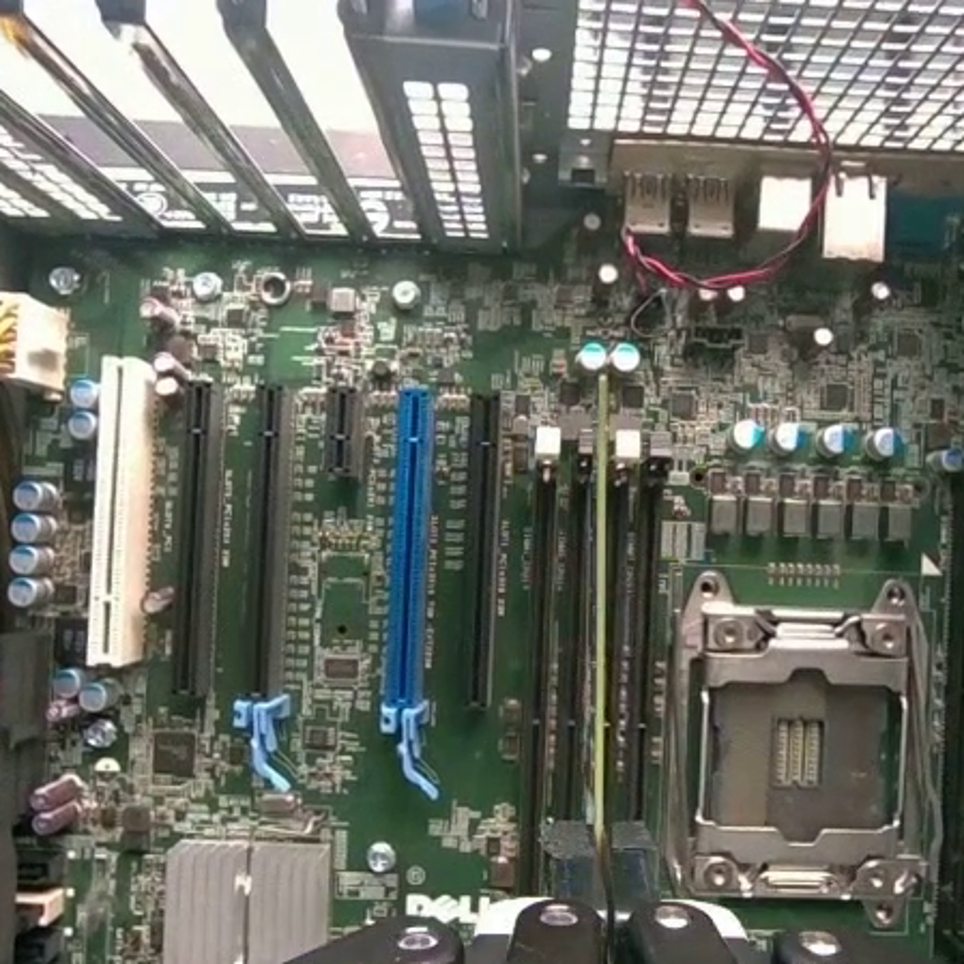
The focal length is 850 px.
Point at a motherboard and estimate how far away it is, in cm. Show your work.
Location: (398, 524)
Opposite edges: (53, 640), (950, 595)
Size in the image = √((950 − 53)² + (640 − 595)²) = 898 px
True size ≈ 26.4 cm
Depth = focal length × true size / size in the image = 850 × 26.4 / 898 = 25.0 cm
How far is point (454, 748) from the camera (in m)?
0.25
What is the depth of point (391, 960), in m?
0.08
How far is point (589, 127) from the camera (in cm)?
21.4
